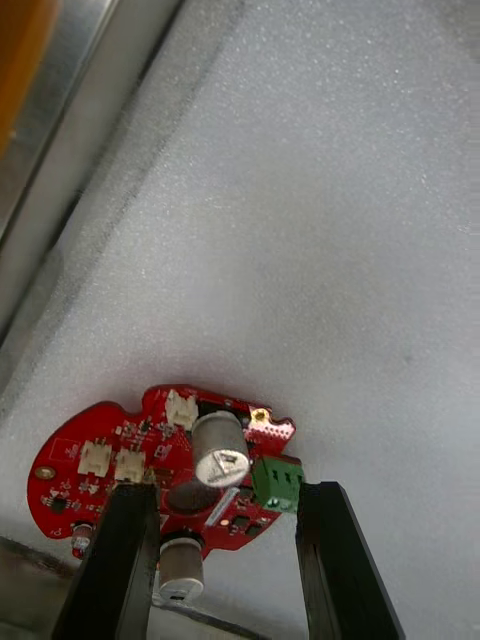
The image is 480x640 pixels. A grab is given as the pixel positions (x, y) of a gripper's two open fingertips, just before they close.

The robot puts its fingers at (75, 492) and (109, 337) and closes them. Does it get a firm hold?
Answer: No

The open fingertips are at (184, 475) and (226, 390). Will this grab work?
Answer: Yes

